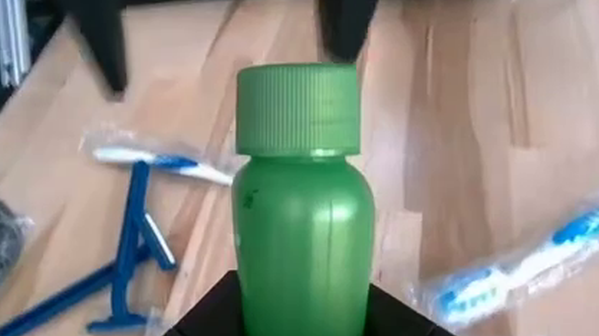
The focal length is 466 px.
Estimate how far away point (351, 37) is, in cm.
9.5
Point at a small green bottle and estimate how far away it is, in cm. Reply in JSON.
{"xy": [302, 220], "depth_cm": 7.4}
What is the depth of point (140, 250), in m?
0.278
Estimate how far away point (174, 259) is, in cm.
27.2
